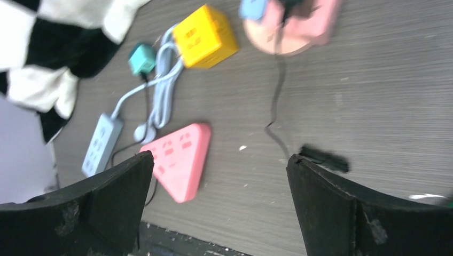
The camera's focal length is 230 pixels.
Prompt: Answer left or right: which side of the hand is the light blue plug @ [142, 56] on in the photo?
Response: left

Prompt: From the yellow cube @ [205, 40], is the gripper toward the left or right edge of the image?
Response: right

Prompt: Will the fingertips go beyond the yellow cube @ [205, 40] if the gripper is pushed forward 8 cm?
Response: No

